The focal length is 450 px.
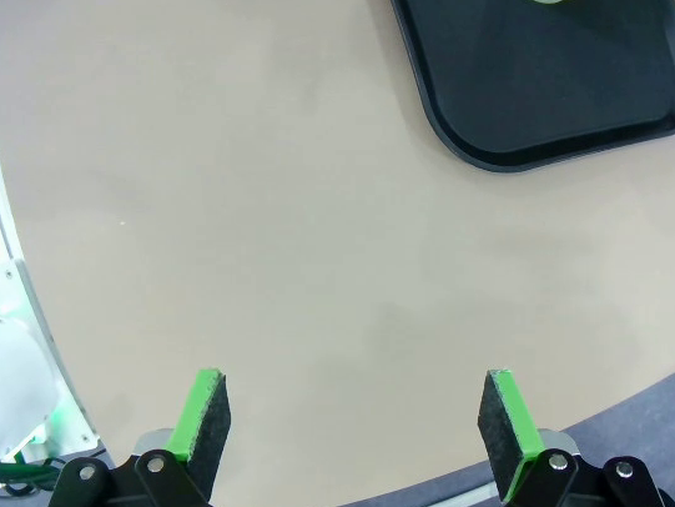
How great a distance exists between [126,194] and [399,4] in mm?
232

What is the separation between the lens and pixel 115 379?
31.9cm

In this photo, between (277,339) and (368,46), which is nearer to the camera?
(368,46)

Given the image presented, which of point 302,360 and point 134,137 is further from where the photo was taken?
point 302,360

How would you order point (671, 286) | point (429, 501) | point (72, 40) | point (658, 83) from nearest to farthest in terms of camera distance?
1. point (72, 40)
2. point (658, 83)
3. point (671, 286)
4. point (429, 501)

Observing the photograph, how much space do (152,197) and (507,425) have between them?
0.897ft

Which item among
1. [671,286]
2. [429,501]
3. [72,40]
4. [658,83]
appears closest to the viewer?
[72,40]

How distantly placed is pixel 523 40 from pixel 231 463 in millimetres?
403

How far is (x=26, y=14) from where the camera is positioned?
10.47 inches

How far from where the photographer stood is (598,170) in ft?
1.036

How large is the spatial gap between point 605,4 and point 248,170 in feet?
1.043

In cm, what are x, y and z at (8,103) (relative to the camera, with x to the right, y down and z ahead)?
(-26.2, -12.2, 27.8)

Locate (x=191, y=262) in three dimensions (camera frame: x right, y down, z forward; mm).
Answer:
(-103, 6, 308)

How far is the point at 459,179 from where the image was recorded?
311 millimetres

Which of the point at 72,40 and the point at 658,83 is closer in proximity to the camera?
the point at 72,40

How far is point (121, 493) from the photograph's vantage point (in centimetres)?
8.1

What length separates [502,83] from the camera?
296mm

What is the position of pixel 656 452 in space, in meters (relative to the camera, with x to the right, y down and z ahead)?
(1.229, 0.757, 1.310)

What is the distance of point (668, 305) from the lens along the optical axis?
344mm

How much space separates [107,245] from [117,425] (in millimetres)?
149

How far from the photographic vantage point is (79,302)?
307 mm

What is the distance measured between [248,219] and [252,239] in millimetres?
14

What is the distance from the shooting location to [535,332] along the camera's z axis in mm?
336
